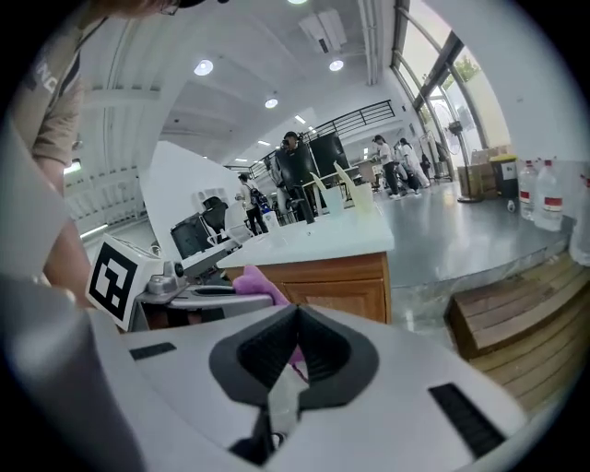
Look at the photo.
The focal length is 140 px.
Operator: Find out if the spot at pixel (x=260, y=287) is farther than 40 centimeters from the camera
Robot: No.
